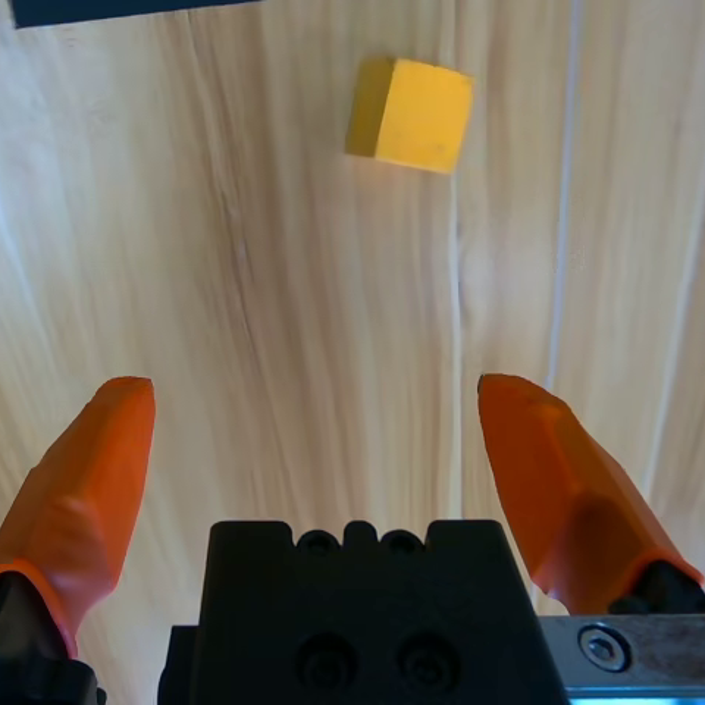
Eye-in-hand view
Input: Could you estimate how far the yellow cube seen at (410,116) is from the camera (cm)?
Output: Its depth is about 24.0 cm.
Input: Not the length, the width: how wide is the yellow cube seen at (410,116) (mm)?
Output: Somewhere near 53 mm.
